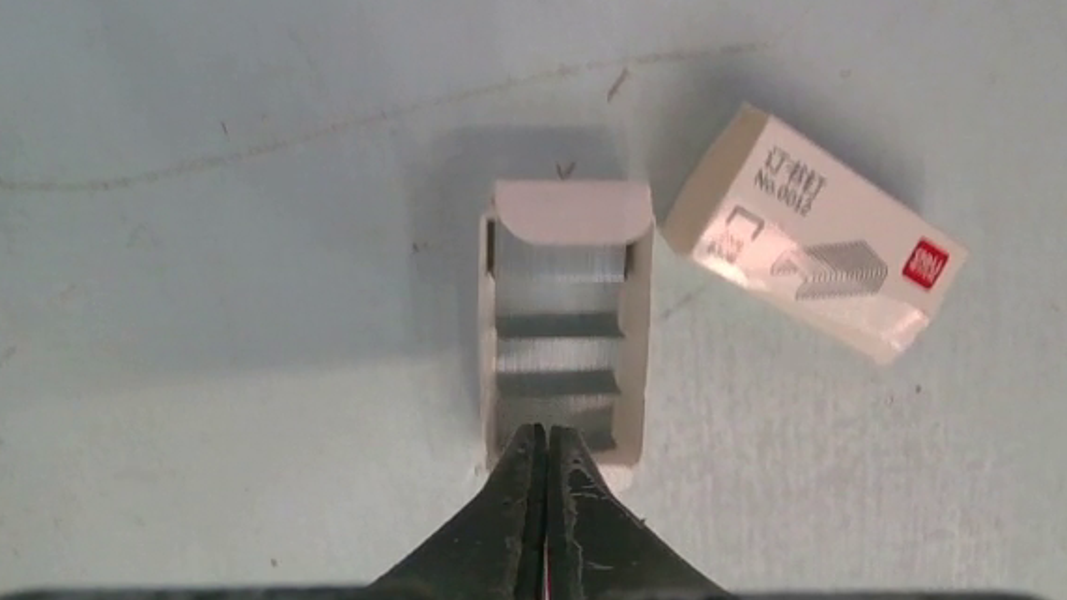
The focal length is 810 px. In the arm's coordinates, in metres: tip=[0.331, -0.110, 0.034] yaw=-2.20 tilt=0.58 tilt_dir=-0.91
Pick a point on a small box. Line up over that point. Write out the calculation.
Small box: at (785, 221)
Spot straight below the gripper: (527, 393)
Offset right in the picture ≈ 0.047 m
Offset up in the picture ≈ 0.038 m
Picture right, in the arm's axes = (cos(yaw), sin(yaw)) = (cos(-2.20), sin(-2.20)) = (-0.589, -0.808)
Picture up, in the arm's axes = (-sin(yaw), cos(yaw)) = (0.808, -0.589)
Move = offset right · picture right + offset up · picture up = 0.047 · (-0.589, -0.808) + 0.038 · (0.808, -0.589) = (0.003, -0.060) m
Target = tip + move = (0.331, -0.110) + (0.003, -0.060) = (0.334, -0.170) m
Distance to move = √(0.003² + (-0.060)²) = 0.060 m
Already lined up (within 0.02 m)? 0.060 ≥ 0.02, so no
